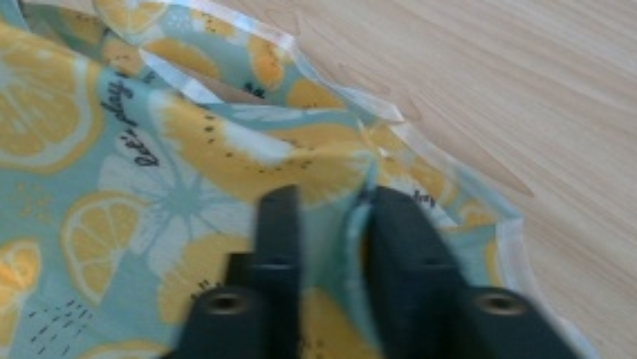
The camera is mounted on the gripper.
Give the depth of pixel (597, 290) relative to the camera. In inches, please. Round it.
Pixel (597, 290) sits about 9 inches away.
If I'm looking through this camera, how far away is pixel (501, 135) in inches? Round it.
Depth: 11 inches.
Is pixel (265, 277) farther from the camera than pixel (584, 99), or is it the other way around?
Pixel (584, 99) is more distant.
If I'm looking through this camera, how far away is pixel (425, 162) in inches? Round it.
Approximately 10 inches.
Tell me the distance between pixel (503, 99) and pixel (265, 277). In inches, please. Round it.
My estimate is 10 inches.
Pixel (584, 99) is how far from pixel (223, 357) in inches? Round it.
Close to 11 inches.
